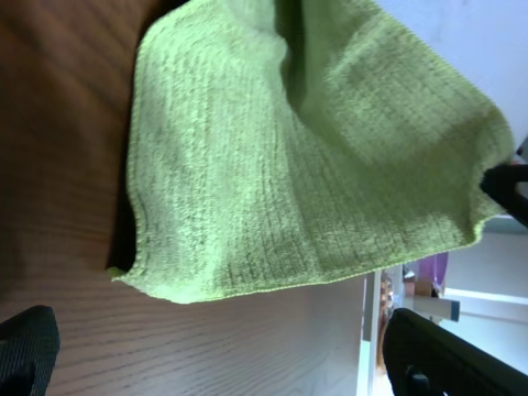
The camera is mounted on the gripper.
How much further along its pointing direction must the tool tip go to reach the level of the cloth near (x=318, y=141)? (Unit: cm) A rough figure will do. 18 cm
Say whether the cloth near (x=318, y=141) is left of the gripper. No
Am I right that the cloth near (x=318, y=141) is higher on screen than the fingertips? Yes
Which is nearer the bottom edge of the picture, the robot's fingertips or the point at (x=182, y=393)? The point at (x=182, y=393)
